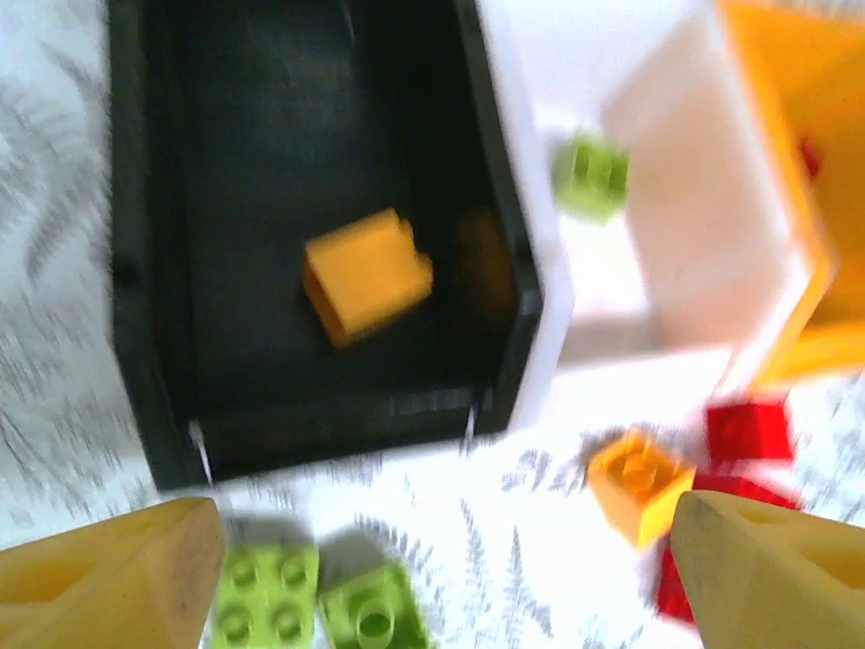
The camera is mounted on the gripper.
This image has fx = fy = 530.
If the gripper moved straight forward, would it pass the orange-yellow brick seen at 365,277 at a distance of at most 2 in?
yes
Which way must the black bin seen at 149,271 move, left or right in the image, to line up with the gripper?
right
Quick one: in the image, is the orange-yellow brick seen at 365,277 right of the white bin seen at 676,203 or left of it?
left
